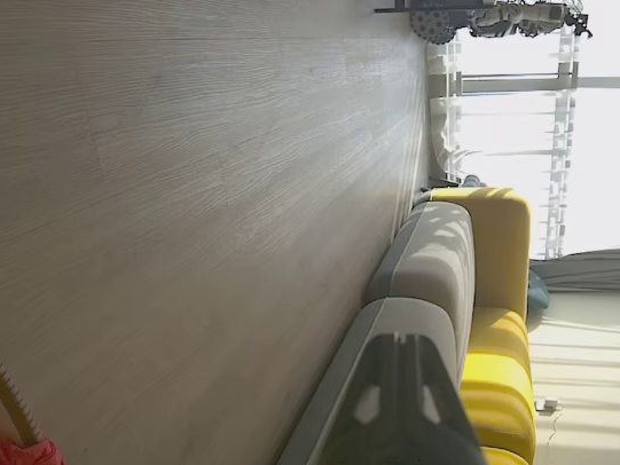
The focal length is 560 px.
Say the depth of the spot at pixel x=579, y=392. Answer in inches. Approx. 110.0 inches
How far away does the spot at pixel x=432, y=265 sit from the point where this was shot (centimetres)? Approx. 210.3 centimetres
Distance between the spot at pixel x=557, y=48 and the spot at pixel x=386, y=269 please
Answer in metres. Approx. 2.476 metres
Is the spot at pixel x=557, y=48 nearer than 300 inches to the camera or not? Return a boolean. True
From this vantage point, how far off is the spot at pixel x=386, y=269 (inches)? Approx. 82.9 inches
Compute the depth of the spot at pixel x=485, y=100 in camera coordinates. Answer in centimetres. Approx. 386.6 centimetres
